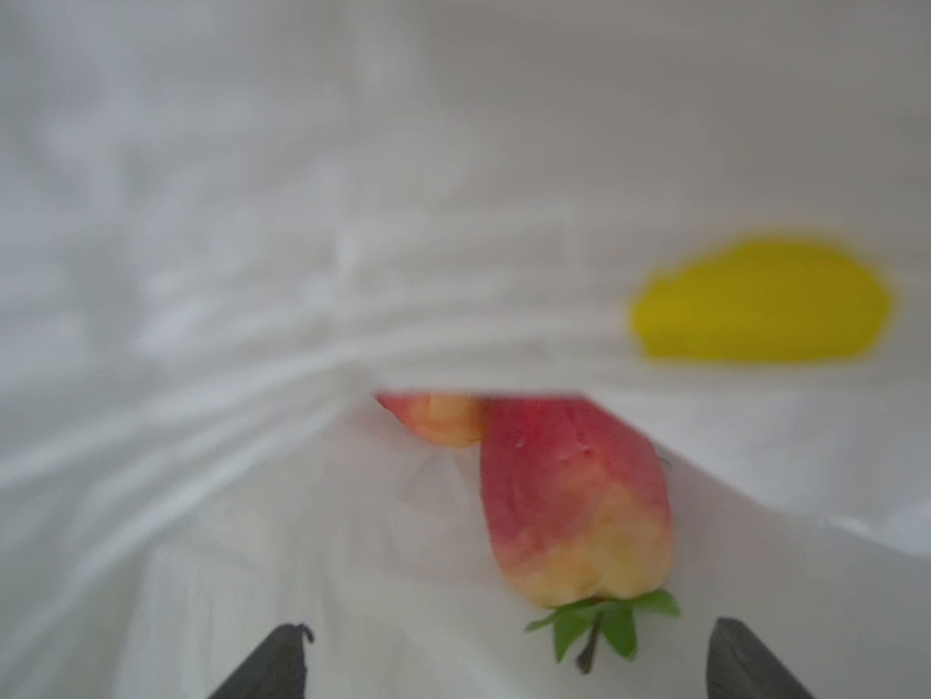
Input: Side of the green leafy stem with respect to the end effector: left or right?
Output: right
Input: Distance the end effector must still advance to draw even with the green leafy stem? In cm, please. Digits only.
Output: 4.8
